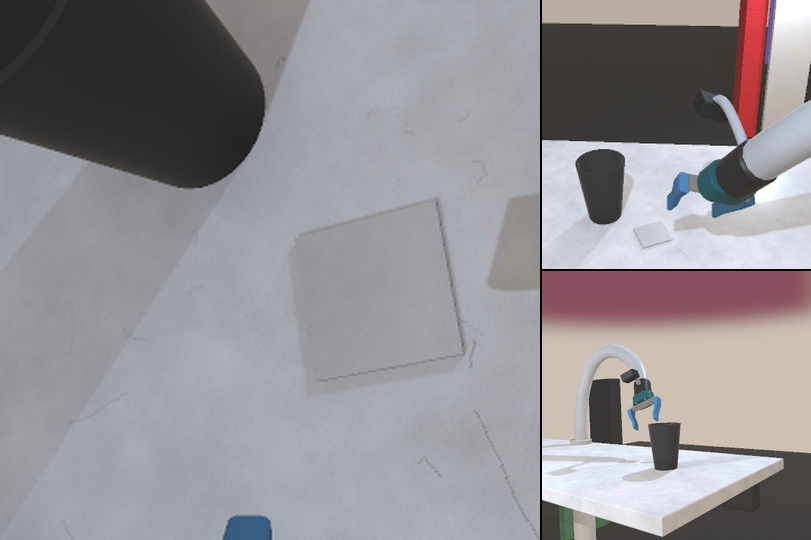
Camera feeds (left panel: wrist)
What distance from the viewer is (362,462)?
0.802ft

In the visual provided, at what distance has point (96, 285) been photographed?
1.011 feet

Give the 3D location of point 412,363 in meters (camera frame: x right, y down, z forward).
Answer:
(0.048, 0.031, 0.242)

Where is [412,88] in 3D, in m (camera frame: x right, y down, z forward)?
(0.050, -0.063, 0.261)

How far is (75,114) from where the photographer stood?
0.21 metres

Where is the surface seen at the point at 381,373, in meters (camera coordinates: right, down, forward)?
(0.038, 0.035, 0.247)

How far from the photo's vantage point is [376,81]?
10.54 inches

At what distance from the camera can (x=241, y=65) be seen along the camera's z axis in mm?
267

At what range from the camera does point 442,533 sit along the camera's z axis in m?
0.23

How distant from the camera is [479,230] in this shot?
241 millimetres

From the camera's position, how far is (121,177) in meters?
0.31

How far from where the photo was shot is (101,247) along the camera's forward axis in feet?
1.02
